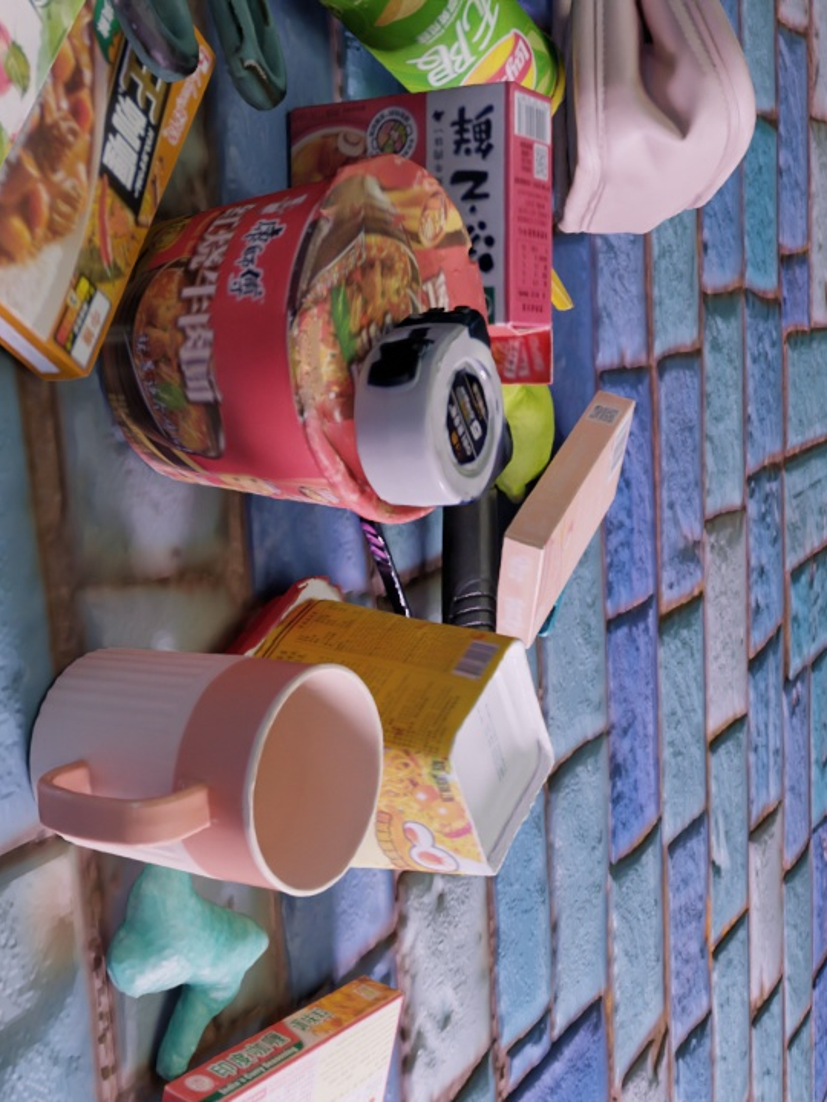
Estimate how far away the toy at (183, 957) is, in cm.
58.2
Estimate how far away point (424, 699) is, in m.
0.56
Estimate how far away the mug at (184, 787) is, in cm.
51.0
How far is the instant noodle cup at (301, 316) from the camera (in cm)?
55.7
